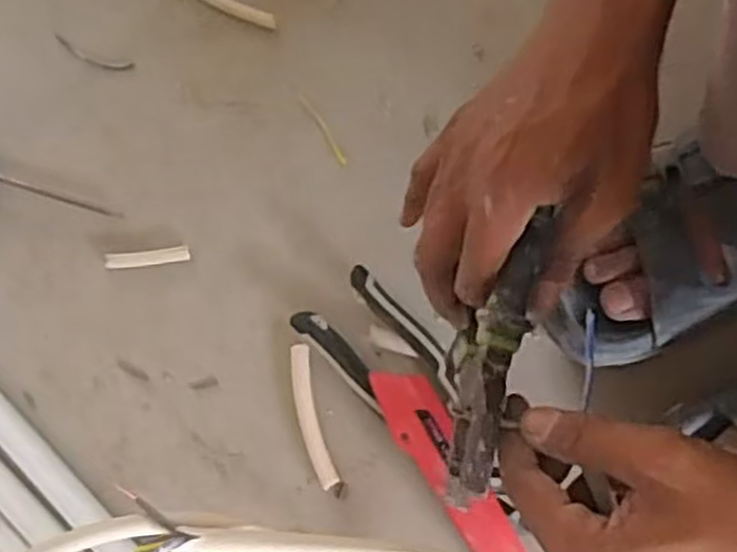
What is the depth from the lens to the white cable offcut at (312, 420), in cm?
49.7
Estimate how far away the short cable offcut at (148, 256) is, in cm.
51.9
